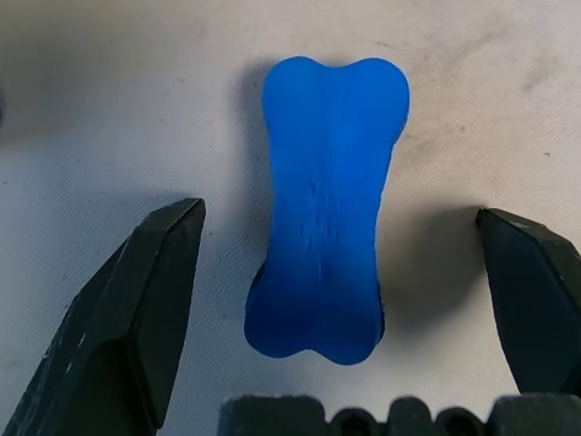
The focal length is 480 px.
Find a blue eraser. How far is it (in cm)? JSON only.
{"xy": [334, 119], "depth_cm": 11.6}
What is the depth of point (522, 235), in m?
0.10
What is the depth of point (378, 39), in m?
0.13
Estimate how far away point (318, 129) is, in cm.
11.7
